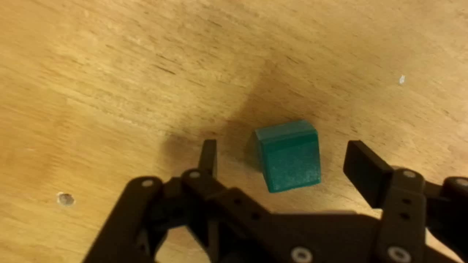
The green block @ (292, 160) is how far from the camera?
15.5 centimetres
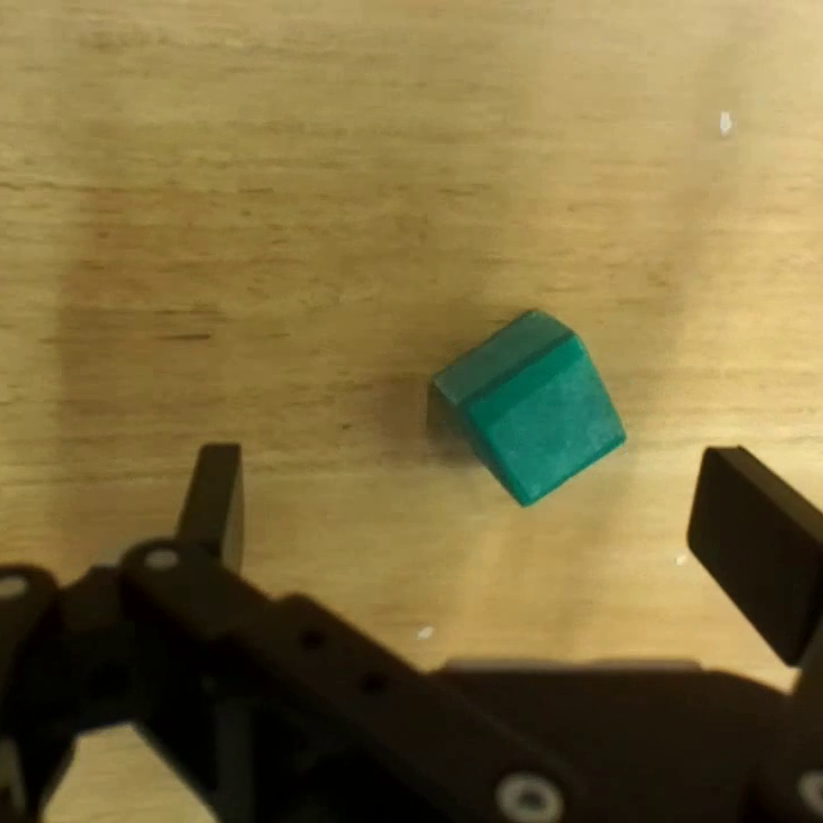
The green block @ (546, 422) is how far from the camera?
20.1 centimetres
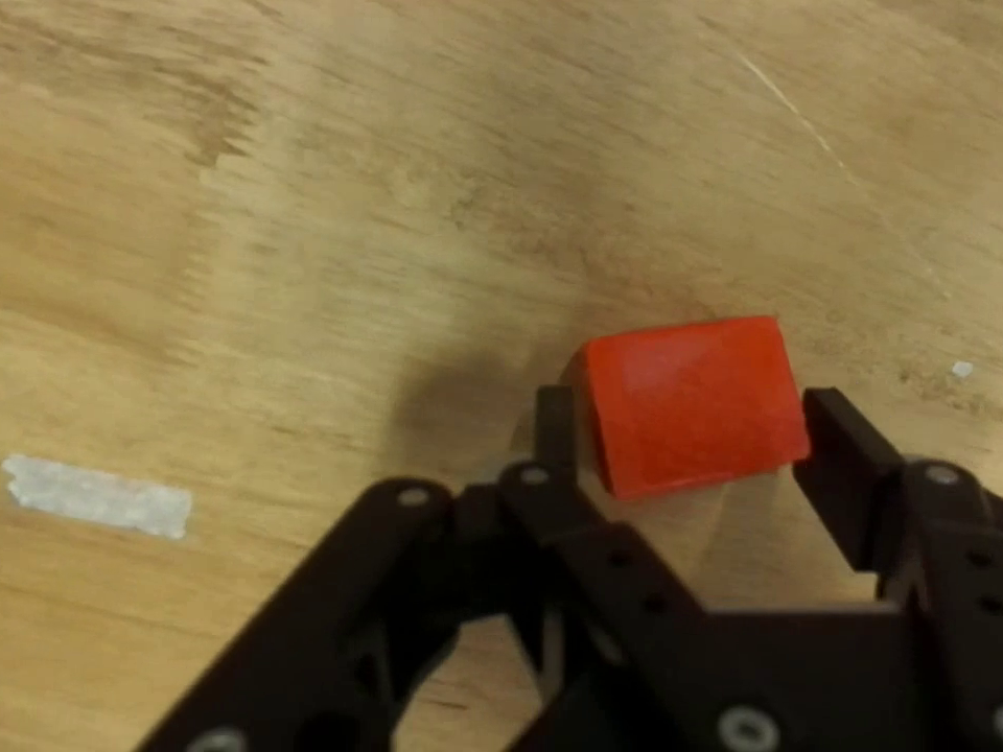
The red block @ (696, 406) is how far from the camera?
15.3 centimetres
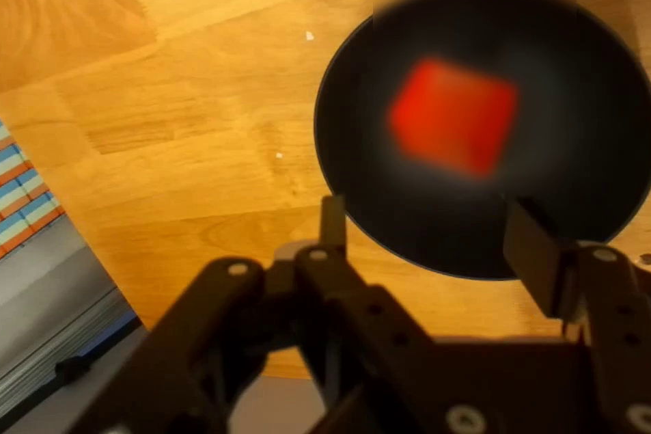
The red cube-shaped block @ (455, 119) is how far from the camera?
29.9 centimetres
